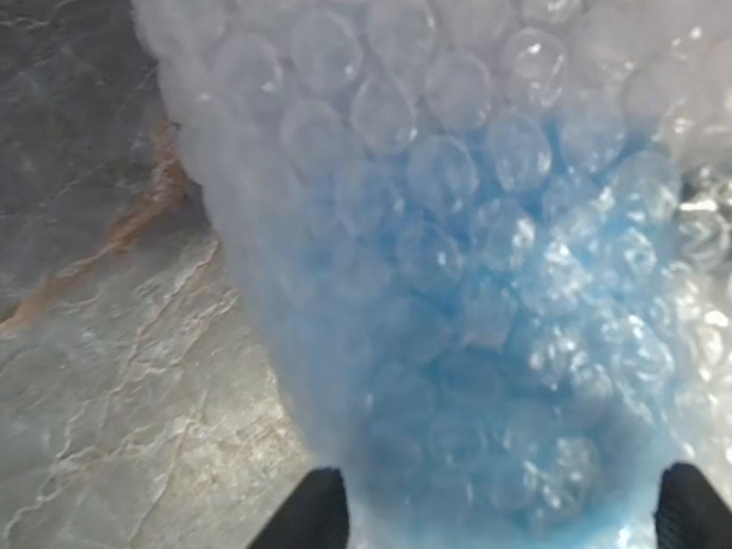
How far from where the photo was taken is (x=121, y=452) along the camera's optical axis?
0.554 feet

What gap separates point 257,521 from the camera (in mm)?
182

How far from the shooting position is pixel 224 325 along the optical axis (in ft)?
0.536

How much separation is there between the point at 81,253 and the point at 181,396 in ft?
0.137

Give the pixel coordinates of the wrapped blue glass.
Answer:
[489,307]

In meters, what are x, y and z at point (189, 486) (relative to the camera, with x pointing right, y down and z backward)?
(-0.043, 0.050, -0.175)

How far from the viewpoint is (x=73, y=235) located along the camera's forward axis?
0.151 metres

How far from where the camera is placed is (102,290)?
15.6 cm

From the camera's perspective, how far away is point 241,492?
0.585 feet

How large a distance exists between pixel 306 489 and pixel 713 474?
73 mm

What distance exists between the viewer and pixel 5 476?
6.52 inches

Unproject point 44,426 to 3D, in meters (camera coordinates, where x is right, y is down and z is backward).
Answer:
(-0.073, 0.032, -0.164)

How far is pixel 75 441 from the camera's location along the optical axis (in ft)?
0.545

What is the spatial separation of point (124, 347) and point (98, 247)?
2.4 centimetres

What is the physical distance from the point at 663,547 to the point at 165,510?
12.9cm
